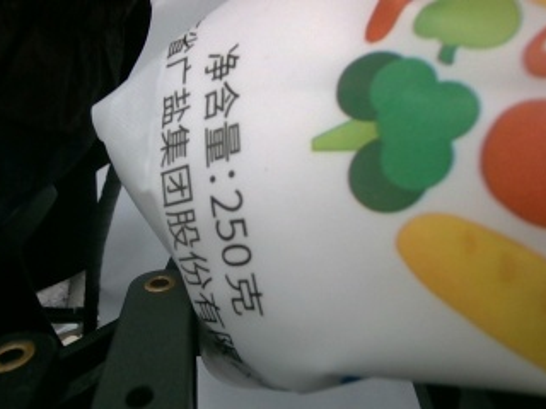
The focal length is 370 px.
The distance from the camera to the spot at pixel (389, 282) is 0.054 m.
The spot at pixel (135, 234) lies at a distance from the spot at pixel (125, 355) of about 0.241 m.
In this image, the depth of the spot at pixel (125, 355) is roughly 0.066 m.
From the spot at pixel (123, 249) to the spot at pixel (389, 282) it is 0.265 m.
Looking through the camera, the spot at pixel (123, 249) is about 0.282 m away.
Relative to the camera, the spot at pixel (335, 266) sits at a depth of 0.057 m.
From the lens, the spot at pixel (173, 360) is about 0.065 m away.
